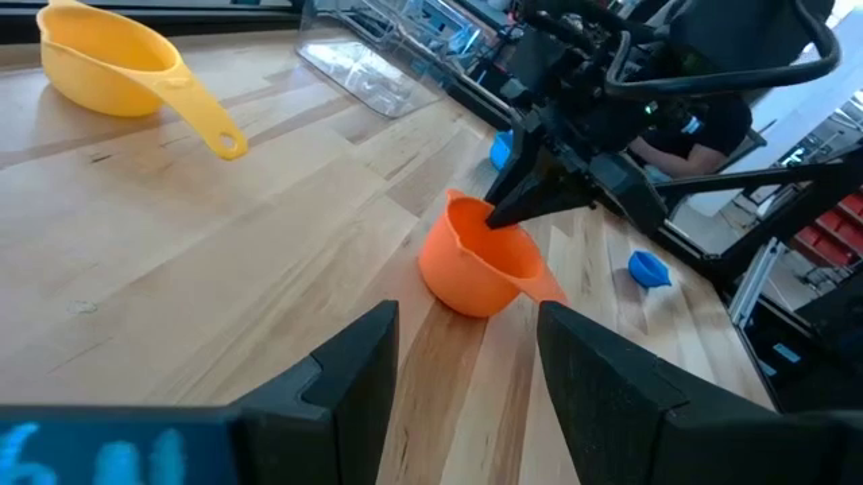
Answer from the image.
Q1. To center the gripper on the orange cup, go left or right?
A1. right

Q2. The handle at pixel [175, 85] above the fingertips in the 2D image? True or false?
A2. true

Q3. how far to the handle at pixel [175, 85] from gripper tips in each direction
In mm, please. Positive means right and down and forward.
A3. -172, -58, 190

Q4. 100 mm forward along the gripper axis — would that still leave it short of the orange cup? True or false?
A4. true

